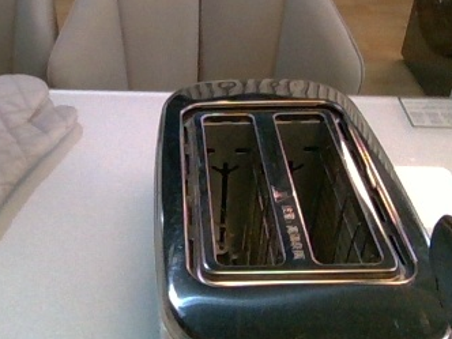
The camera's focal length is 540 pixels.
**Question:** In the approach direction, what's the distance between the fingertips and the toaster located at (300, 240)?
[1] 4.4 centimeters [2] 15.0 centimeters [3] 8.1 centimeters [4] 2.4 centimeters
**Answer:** 2

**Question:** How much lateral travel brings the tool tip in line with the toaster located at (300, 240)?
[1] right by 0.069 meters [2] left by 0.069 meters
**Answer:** 1

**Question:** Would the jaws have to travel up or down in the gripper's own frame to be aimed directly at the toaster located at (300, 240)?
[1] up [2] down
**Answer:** 2

